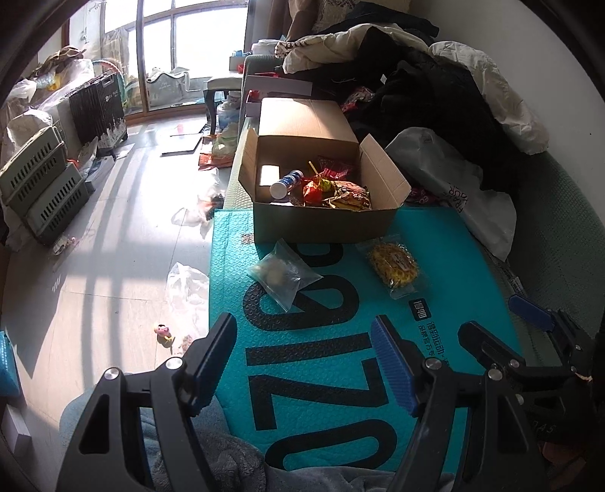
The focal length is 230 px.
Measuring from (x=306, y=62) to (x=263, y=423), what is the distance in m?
0.897

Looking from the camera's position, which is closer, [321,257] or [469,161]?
[321,257]

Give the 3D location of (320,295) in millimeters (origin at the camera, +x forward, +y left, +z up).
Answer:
(342, -28, -58)

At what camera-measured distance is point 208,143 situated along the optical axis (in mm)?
1260

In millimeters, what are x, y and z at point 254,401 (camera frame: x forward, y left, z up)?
(239, 58, -177)

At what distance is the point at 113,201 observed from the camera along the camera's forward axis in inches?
36.60

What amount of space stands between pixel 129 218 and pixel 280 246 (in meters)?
0.973

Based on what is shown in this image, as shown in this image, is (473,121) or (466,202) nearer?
(473,121)

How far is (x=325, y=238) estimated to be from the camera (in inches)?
15.25

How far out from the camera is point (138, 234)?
841mm

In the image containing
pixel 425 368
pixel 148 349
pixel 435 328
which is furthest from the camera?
pixel 148 349

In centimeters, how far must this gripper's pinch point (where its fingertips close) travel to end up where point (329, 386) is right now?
18.8

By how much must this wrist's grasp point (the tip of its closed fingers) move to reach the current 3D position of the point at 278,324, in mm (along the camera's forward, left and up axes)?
(175, 32, -58)

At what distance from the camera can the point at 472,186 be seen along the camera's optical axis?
0.484m

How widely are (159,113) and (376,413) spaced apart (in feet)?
8.089

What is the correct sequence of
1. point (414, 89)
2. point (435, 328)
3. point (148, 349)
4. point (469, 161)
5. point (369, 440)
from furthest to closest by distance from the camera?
1. point (148, 349)
2. point (469, 161)
3. point (414, 89)
4. point (435, 328)
5. point (369, 440)

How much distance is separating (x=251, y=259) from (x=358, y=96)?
0.543m

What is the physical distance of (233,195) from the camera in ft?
1.520

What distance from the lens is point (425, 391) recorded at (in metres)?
0.064

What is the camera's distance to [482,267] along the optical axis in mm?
421

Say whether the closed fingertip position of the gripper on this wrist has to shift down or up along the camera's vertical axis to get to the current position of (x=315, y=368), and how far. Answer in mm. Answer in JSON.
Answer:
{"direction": "down", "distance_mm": 110}

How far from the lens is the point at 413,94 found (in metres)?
0.404

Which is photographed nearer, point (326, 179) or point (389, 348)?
point (389, 348)

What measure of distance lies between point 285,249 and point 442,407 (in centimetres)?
30.6

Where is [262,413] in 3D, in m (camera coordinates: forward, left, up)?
(0.230, 0.047, -0.189)

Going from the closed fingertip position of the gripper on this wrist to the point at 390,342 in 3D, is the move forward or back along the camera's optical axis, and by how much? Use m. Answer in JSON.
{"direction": "back", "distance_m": 0.039}

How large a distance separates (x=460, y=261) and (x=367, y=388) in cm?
34.6
